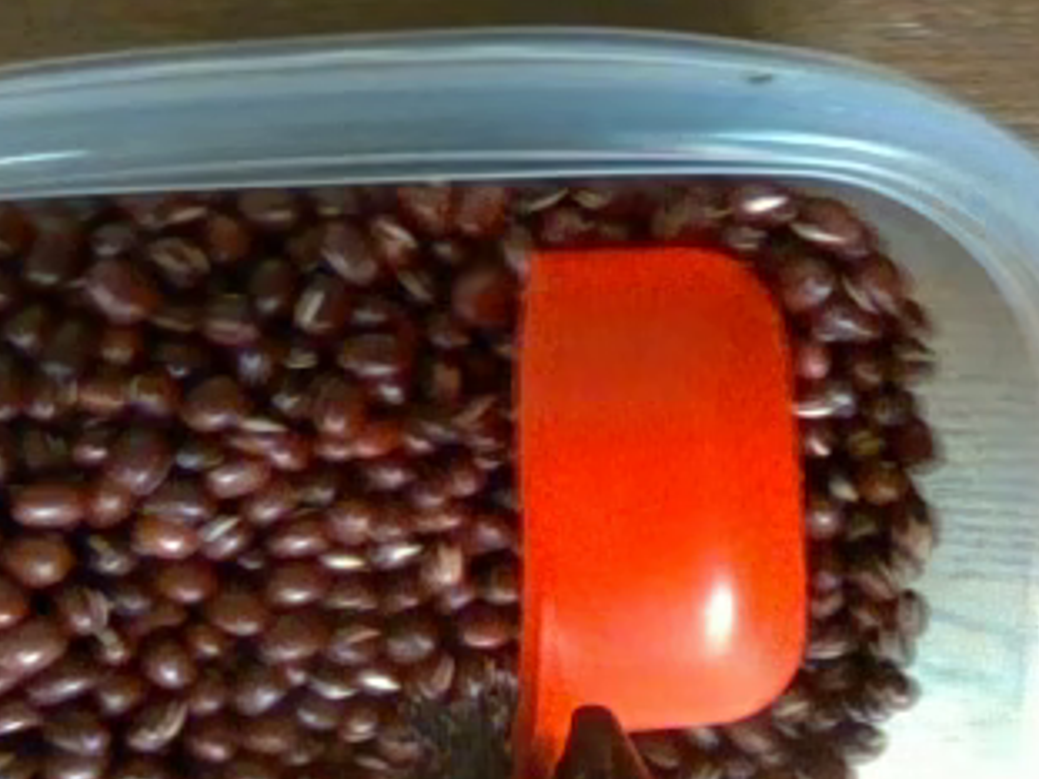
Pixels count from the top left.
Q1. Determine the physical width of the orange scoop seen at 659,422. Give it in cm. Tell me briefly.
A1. Best guess: 2.8 cm.

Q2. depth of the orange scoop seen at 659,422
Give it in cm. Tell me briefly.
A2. Looks like 11.0 cm.

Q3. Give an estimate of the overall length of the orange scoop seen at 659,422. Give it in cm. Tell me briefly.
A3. My estimate is 5.0 cm.

